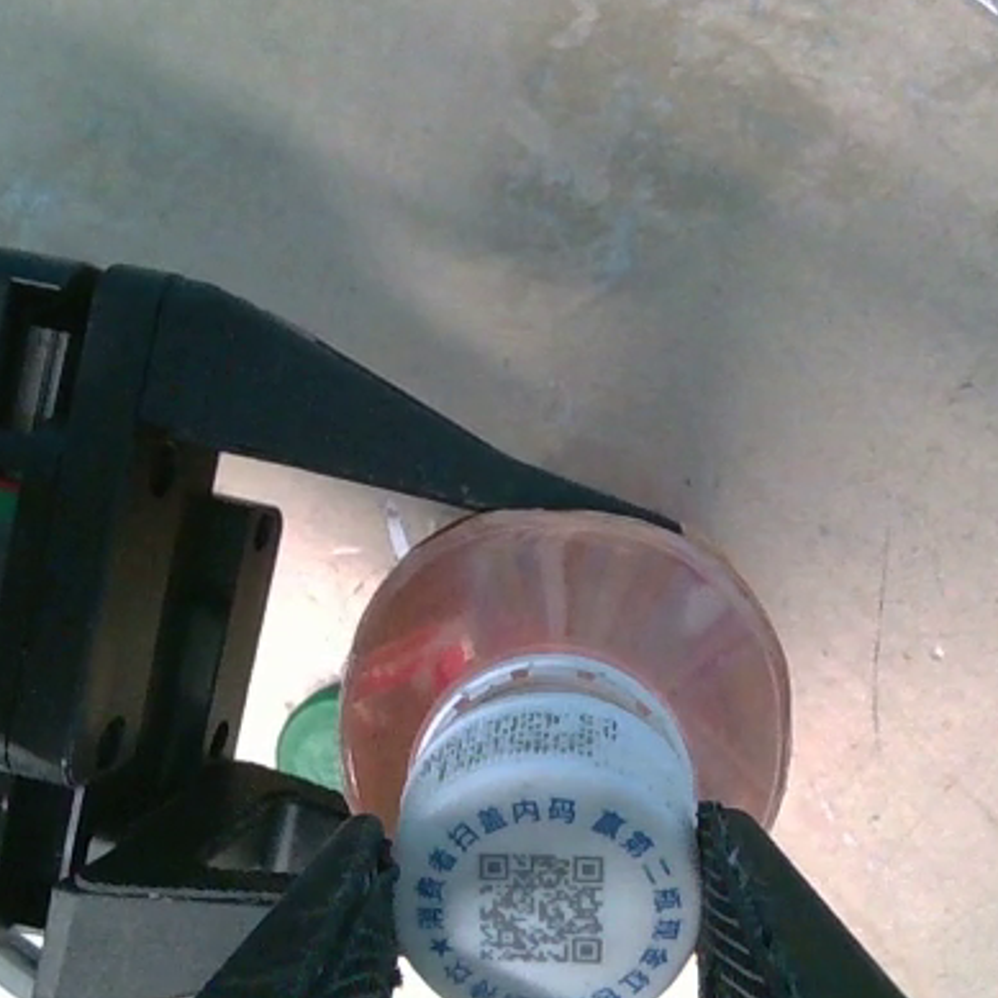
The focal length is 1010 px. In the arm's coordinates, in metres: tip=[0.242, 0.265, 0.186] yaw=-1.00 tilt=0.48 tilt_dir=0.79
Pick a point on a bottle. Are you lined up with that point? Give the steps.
Bottle: at (565, 676)
Spot straight below the gripper: (549, 865)
Gap right in the picture: about 0.001 m
Gap up in the picture: about 0.017 m
Picture right, in the arm's axes = (cos(yaw), sin(yaw)) = (cos(-1.00), sin(-1.00)) = (0.540, -0.841)
Picture up, in the arm's axes = (-sin(yaw), cos(yaw)) = (0.841, 0.540)
Move = gap right * picture right + gap up * picture up = 0.001 * (0.540, -0.841) + 0.017 * (0.841, 0.540) = (0.015, 0.008) m
Goal = tip + move = (0.242, 0.265) + (0.015, 0.008) = (0.257, 0.273) m
Distance to move = sqrt(0.015^2 + 0.008^2) = 0.017 m
Lined up (within 0.02 m)? 0.017 < 0.02, so yes
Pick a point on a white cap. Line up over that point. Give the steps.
White cap: at (547, 847)
Spot straight below the gripper: (549, 865)
Gap right in the picture: about 0.000 m
Gap up in the picture: about 0.004 m
Picture right, in the arm's axes = (cos(yaw), sin(yaw)) = (cos(-1.00), sin(-1.00)) = (0.540, -0.841)
Picture up, in the arm's axes = (-sin(yaw), cos(yaw)) = (0.841, 0.540)
Move = gap right * picture right + gap up * picture up = 0.000 * (0.540, -0.841) + 0.004 * (0.841, 0.540) = (0.003, 0.002) m
Goal = tip + move = (0.242, 0.265) + (0.003, 0.002) = (0.245, 0.267) m
Distance to move = sqrt(0.003^2 + 0.002^2) = 0.004 m
Already lined up (within 0.02 m)? 0.004 < 0.02, so yes
